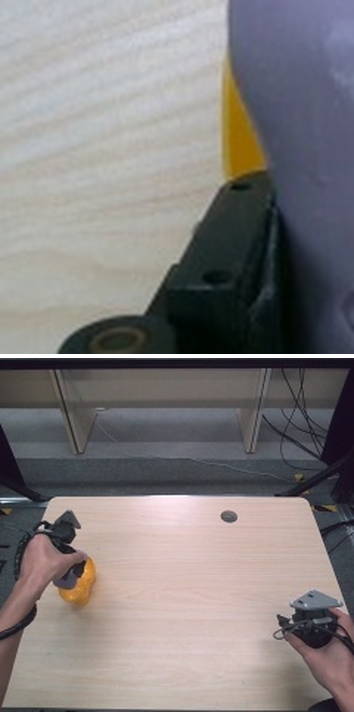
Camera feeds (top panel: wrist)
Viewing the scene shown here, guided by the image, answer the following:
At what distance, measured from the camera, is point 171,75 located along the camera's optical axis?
206 millimetres

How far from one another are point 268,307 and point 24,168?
0.503 ft

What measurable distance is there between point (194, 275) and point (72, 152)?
14.6cm

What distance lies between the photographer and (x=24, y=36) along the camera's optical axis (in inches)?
8.65

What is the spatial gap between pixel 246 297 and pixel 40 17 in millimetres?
161

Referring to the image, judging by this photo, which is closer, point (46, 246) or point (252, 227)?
point (252, 227)

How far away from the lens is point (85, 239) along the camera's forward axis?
8.61 inches

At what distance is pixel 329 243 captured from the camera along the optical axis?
0.079m

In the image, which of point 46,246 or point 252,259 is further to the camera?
point 46,246

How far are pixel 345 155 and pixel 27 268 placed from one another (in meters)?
0.165

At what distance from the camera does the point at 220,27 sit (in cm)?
20.1

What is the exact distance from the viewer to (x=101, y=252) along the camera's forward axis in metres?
0.217

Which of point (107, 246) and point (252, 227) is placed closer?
point (252, 227)

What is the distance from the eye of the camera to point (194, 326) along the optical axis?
0.243 ft

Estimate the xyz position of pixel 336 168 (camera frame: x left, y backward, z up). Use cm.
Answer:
(-1.7, -7.5, 0.1)

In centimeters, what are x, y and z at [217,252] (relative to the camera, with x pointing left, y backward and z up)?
(-0.5, -8.0, -0.8)

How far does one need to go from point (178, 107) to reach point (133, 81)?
15 millimetres

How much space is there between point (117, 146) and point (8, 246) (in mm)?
45

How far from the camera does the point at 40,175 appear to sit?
0.222 m

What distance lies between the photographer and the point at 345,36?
7.0 centimetres

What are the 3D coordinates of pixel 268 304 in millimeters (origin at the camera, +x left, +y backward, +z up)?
(-10, -80, -14)
